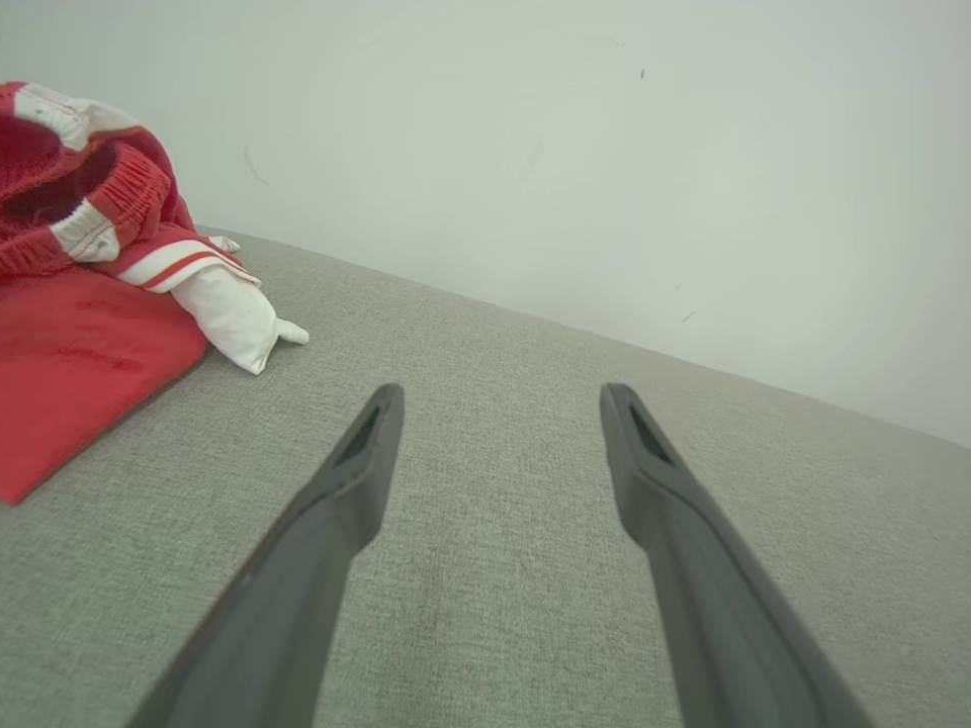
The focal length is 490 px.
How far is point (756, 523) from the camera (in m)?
0.266
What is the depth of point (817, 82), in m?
0.513
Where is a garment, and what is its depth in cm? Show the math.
Location: (0, 304)
Opposite edges: (53, 91), (53, 471)
Size in pixels = 471 - 91 = 380 px
True size ≈ 13.4 cm
Distance = focal length · true size / size in pixels = 490 · 13.4 / 380 = 17.3 cm
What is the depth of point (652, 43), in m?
0.497
